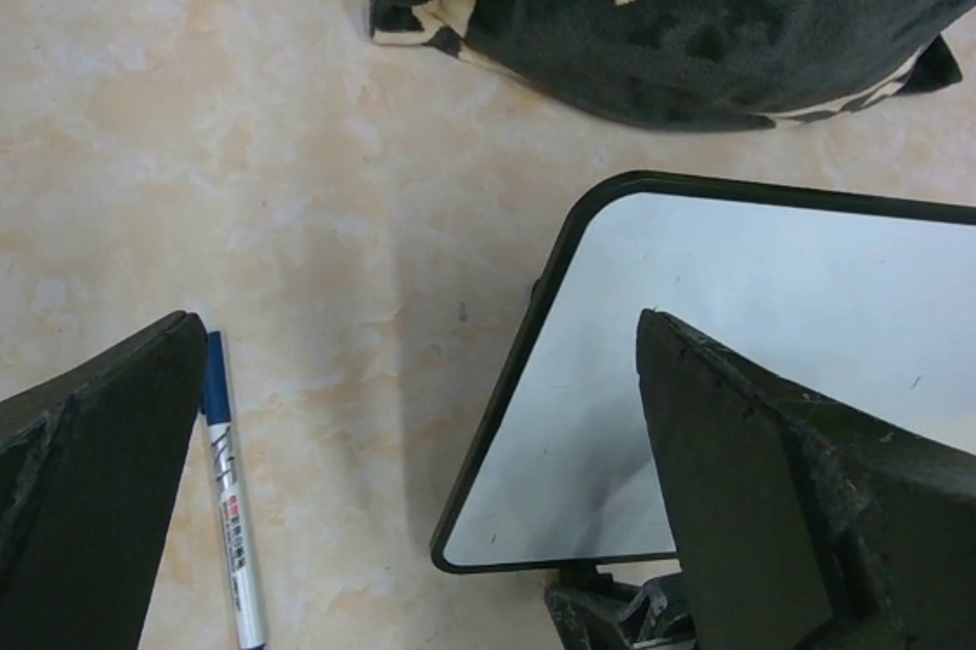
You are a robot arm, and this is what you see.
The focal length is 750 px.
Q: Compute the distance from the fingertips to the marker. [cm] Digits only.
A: 21.9
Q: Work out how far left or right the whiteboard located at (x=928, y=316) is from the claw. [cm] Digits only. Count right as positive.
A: 20.0
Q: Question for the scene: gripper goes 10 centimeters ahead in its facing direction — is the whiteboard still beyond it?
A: no
